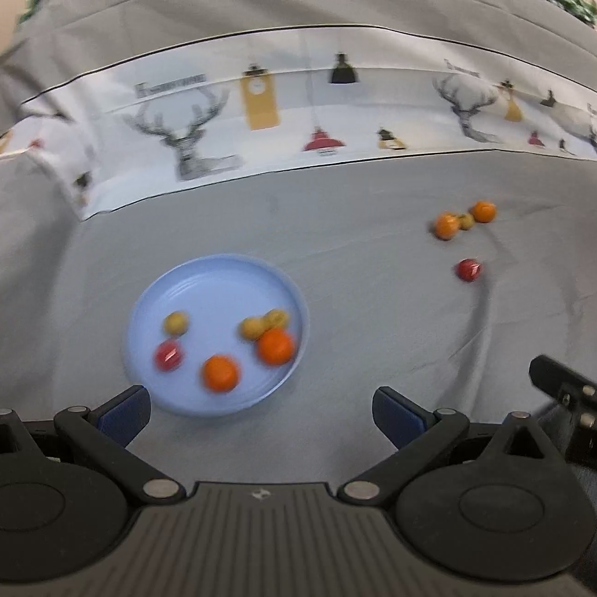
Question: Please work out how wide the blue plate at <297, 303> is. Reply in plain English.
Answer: 20.1 cm or so.

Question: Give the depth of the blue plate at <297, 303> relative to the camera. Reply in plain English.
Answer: Estimated at 38.3 cm.

